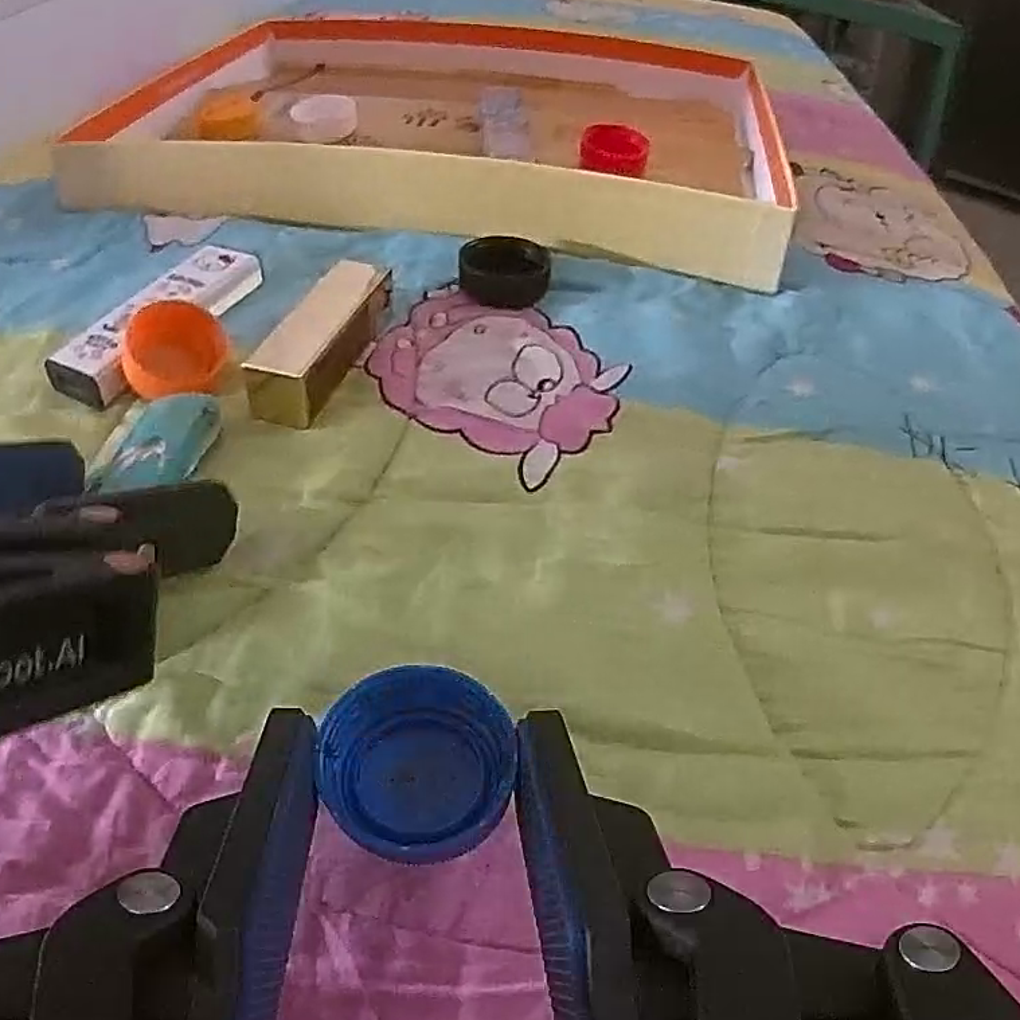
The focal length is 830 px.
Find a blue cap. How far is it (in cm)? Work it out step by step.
Position in the image: (418, 753)
Edge pixels: (417, 665), (417, 863)
Span in pixels = 863 − 665 = 198 px
Real span ≈ 3.1 cm
Distance from the camera = focal length × real span / span in pixels = 830 × 3.1 / 198 = 13.0 cm
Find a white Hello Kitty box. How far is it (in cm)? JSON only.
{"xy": [440, 98], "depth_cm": 40.0}
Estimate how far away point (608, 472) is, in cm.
20.5
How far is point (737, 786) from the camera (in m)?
0.144
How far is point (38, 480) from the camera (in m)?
0.191
